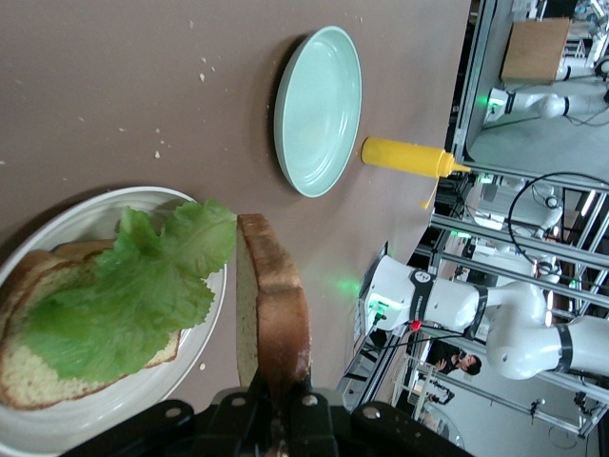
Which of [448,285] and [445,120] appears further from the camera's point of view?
[445,120]

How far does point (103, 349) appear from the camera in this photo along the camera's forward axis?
0.25 metres

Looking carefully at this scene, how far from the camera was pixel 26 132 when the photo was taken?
0.697ft

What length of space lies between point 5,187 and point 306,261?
42.7cm

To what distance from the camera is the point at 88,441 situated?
9.7cm

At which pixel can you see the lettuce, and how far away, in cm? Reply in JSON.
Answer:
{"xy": [125, 295], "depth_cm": 25.0}

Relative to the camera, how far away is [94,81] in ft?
0.78

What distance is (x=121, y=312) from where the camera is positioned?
0.814 feet

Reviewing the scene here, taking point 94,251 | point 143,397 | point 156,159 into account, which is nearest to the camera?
point 94,251

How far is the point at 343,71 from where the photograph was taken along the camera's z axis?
0.50 metres

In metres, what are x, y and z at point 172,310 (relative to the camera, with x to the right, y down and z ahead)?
(-0.097, 0.056, 0.264)

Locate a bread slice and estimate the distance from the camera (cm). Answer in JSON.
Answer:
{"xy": [39, 381], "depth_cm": 23.2}

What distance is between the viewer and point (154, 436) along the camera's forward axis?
0.10m

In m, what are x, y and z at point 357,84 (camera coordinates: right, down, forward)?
(0.070, -0.209, 0.519)

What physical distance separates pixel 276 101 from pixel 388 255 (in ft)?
2.55

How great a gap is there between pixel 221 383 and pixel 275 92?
0.35 meters

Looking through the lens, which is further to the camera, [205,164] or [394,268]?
[394,268]

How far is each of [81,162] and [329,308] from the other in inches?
23.04

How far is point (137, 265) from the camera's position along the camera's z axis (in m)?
0.26
